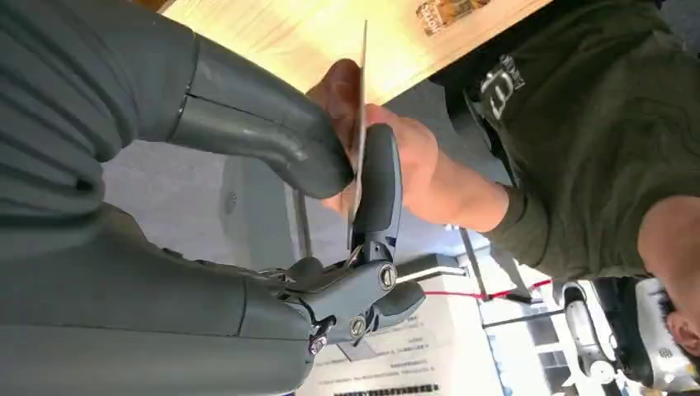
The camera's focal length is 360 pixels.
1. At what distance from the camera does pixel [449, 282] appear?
5.13 m
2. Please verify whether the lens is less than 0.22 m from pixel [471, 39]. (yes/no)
no
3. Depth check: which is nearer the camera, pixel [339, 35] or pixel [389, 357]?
pixel [339, 35]
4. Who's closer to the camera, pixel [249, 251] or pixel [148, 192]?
pixel [249, 251]
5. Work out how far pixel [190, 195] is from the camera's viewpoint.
2.34 m
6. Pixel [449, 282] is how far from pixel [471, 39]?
4.95 m
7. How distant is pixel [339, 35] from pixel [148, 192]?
2.13 m
